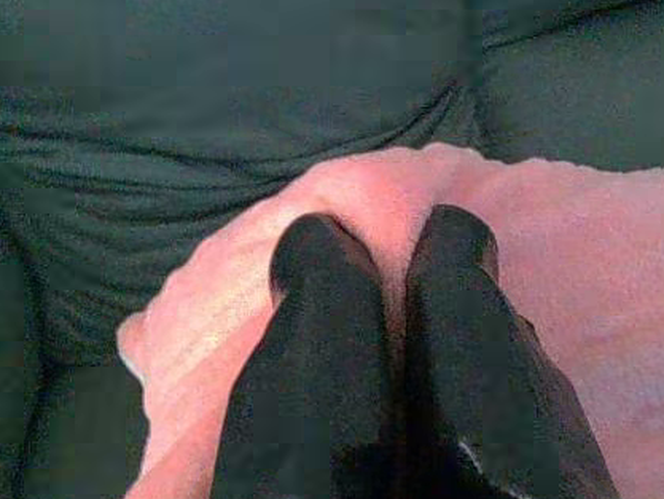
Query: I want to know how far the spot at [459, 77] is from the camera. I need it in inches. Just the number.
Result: 27.5
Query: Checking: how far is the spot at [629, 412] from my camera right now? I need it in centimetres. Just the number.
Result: 9.1
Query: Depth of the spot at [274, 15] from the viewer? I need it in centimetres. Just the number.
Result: 55.4
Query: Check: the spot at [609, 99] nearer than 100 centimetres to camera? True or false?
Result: True.
